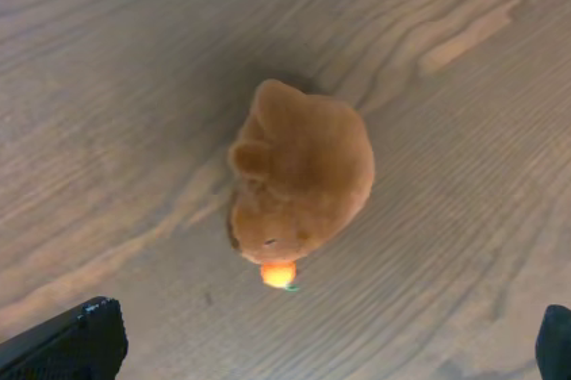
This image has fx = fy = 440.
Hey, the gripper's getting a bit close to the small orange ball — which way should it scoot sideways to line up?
left
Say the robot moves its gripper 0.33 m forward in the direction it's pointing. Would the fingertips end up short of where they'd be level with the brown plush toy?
no
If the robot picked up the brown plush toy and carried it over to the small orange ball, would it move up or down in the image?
down
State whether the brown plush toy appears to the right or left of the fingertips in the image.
left
